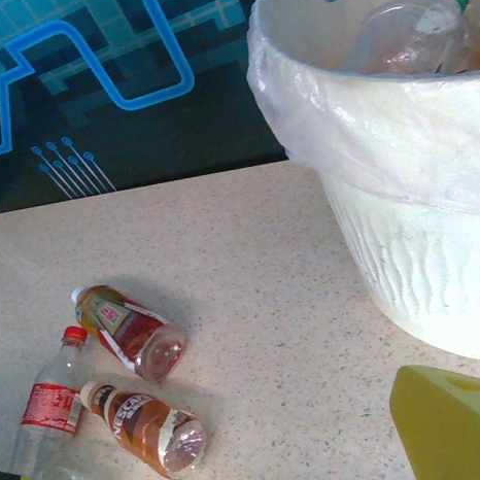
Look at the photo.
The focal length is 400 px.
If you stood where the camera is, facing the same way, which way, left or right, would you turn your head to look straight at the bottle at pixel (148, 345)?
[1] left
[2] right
[1] left
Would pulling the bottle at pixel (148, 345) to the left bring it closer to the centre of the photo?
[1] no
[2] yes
[1] no
